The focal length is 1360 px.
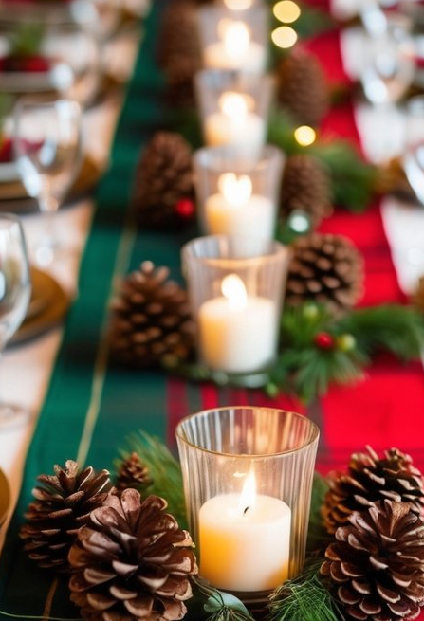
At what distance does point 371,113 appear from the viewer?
2063 mm

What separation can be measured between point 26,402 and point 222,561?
0.41 metres

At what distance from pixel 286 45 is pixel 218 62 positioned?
0.30 m

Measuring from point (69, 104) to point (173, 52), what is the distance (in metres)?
0.80

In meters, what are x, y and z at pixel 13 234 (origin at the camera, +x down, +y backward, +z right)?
(-0.06, -1.11, -0.16)

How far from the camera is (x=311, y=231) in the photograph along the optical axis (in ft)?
5.20

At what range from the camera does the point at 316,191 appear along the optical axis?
162cm

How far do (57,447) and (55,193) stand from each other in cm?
49

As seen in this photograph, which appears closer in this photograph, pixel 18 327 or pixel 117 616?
pixel 117 616

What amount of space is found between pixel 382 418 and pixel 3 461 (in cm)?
32

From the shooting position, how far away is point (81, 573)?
0.80 m

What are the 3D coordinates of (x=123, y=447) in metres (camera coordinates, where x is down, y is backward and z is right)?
(0.11, -1.10, -0.07)

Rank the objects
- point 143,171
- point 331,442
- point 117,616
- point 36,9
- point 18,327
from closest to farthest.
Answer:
point 117,616
point 331,442
point 18,327
point 143,171
point 36,9

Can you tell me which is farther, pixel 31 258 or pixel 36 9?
pixel 36 9

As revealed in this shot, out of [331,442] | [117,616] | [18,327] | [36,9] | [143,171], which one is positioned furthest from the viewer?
[36,9]

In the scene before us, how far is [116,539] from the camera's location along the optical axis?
78 cm

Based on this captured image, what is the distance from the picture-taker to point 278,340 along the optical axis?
4.26 ft

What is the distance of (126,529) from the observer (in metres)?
0.78

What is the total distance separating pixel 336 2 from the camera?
2.72 meters

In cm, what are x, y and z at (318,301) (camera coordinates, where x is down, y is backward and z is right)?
(-1, -134, 10)

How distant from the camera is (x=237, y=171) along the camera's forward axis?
1.43 metres

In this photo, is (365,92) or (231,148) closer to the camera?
(231,148)

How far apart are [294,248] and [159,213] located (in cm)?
30
